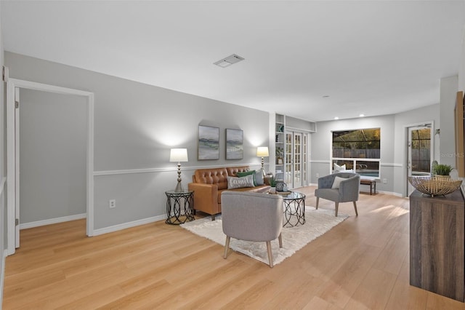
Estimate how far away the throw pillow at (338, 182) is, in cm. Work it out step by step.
Edges: (331, 188), (348, 178)
Physical span ≈ 39.6 cm
Span in pixels = √((348 - 331)² + (188 - 178)²) = 20 px
Focal length ≈ 230 px
Distance = focal length × physical span / span in pixels = 230 × 39.6 / 20 = 455.4 cm
